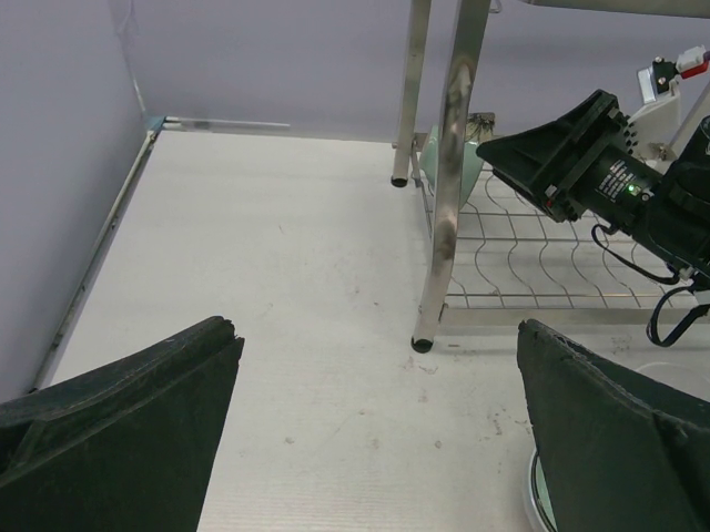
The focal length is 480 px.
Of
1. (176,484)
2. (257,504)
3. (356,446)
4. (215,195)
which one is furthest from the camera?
(215,195)

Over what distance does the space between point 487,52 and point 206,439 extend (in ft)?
2.211

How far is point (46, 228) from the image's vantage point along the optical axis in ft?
1.743

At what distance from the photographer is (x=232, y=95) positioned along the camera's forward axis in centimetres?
72.9

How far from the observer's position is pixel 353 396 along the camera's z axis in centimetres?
46.9

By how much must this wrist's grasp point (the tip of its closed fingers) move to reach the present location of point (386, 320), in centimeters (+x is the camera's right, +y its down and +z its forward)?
(2.9, 4.1, 37.7)

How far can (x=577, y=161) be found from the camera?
0.404 meters

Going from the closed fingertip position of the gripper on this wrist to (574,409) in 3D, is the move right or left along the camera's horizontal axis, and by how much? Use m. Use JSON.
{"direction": "right", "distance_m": 0.040}

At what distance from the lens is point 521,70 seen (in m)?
0.679

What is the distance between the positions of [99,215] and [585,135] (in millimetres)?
577

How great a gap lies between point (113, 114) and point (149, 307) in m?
0.295

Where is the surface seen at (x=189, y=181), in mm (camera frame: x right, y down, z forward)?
(-220, -113, 660)

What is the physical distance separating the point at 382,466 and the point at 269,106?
1.792 ft

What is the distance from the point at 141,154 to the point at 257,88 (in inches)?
7.56

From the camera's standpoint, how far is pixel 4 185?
0.467 metres

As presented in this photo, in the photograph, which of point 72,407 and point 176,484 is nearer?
point 72,407

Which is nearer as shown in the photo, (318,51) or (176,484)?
(176,484)

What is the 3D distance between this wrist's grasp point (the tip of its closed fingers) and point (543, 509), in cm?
29.1

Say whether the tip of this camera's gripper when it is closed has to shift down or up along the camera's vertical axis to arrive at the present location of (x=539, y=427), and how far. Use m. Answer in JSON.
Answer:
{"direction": "down", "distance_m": 0.023}

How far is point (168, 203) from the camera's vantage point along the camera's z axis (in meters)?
0.631

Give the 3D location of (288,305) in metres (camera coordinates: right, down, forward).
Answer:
(-0.071, 0.043, 0.536)

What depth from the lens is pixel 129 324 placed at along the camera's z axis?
1.690 ft

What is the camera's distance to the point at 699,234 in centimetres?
34.1

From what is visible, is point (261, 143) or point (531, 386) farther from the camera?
point (261, 143)

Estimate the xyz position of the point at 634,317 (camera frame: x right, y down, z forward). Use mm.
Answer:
(292, 54, 479)

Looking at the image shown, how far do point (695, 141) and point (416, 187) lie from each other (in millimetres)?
383

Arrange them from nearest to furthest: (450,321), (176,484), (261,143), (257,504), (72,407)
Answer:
(72,407) < (176,484) < (257,504) < (450,321) < (261,143)
